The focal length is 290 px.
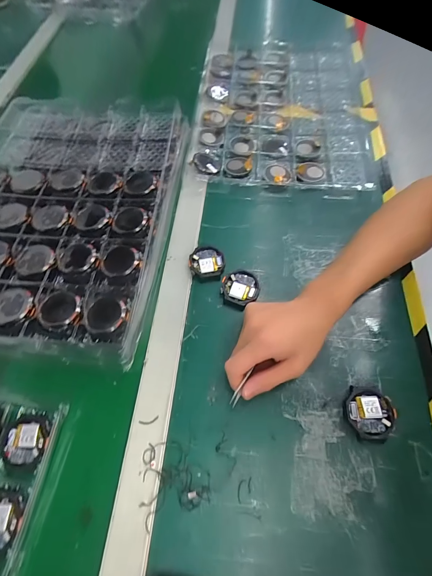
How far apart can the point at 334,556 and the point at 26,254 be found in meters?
0.47

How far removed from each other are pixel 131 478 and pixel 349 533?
214mm

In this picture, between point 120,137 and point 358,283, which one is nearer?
point 358,283

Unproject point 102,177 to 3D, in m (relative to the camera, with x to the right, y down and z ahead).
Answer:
(-0.170, -0.165, 0.433)

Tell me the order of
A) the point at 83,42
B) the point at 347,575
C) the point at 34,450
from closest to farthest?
the point at 347,575
the point at 34,450
the point at 83,42

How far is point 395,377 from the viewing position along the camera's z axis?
331mm

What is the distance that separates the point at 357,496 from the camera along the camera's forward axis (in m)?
0.28

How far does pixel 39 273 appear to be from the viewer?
36.1 cm

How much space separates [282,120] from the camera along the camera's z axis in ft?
1.72

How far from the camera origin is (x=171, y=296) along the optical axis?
1.271ft

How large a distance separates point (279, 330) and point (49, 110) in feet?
1.90

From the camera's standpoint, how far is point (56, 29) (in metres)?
0.87

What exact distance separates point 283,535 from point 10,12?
3.999 ft

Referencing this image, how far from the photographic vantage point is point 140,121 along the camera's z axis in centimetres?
50.4

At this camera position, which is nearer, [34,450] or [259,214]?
[34,450]

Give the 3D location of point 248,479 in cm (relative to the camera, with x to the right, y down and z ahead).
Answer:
(3.3, 19.2, 29.0)

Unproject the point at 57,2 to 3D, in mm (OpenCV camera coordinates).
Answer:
(-439, -791, 804)

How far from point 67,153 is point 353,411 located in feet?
1.84

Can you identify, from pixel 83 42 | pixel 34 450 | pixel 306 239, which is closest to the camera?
pixel 34 450

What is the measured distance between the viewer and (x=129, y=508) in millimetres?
282

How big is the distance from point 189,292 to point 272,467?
223 millimetres

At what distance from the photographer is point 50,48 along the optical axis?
992 mm

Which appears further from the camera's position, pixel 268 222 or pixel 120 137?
pixel 120 137
